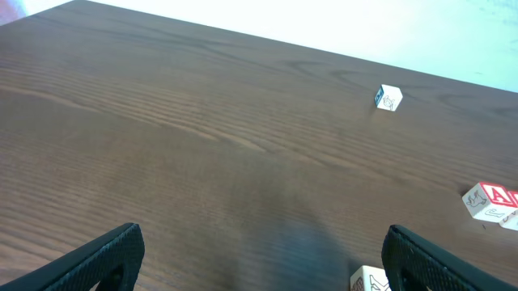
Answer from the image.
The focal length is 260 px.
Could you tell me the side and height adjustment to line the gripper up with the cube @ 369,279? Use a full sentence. Move 8.4 cm right and 10.8 cm down to align with the cube @ 369,279.
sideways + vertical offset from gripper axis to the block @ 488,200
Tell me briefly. Move the gripper 24.5 cm right and 10.4 cm down.
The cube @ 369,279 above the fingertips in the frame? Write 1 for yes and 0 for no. 0.
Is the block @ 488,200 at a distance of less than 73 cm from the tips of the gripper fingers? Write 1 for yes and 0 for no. 1
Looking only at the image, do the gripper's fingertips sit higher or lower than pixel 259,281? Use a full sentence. The gripper's fingertips are higher in the image.
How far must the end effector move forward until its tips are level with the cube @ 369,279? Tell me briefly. 6.4 cm.
